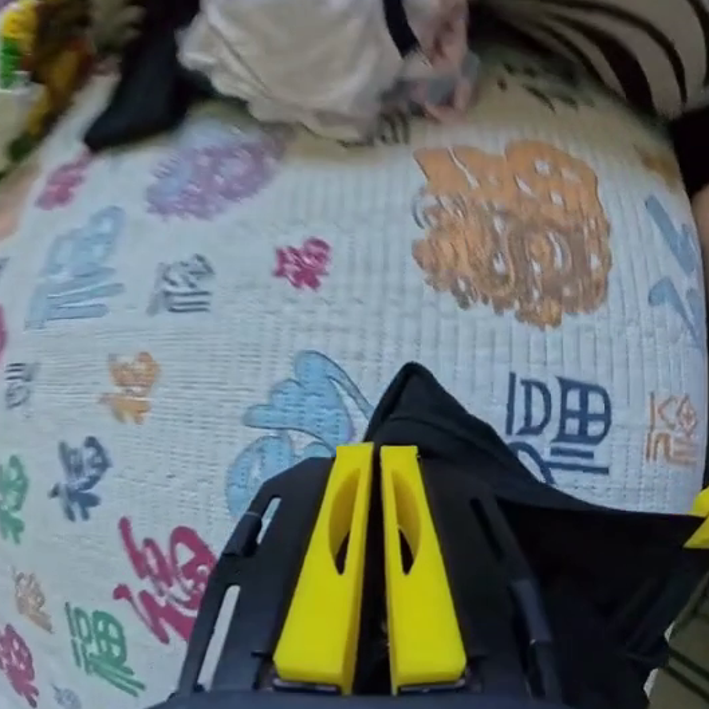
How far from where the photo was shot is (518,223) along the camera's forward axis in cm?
28.7

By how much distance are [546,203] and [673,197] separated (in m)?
0.146

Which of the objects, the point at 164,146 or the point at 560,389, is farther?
the point at 164,146

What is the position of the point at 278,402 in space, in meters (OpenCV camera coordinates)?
(-0.057, 0.035, 0.277)

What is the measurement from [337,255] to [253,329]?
88 mm

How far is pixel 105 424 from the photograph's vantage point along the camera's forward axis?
30.3 cm

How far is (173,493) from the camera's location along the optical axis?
27.2cm

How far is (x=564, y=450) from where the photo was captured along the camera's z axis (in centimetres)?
23.4

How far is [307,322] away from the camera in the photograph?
0.292 meters

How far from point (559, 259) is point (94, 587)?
50.5 cm

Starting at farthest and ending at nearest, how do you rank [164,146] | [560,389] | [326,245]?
1. [164,146]
2. [326,245]
3. [560,389]

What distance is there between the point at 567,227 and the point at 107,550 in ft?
1.605

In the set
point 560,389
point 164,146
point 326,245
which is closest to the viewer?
point 560,389

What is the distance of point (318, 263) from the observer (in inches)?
11.98

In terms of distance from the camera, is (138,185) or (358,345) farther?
(138,185)

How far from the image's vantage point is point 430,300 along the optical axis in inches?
11.02

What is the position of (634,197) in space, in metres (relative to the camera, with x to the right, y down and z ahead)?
(0.249, -0.159, 0.279)

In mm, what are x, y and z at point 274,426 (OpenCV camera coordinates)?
(-60, 52, 272)

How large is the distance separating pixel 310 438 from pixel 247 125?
1.110ft

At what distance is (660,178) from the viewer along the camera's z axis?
11.09 inches

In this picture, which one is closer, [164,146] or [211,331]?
[211,331]

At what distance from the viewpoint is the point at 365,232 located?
0.306m

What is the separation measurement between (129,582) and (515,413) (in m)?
0.353
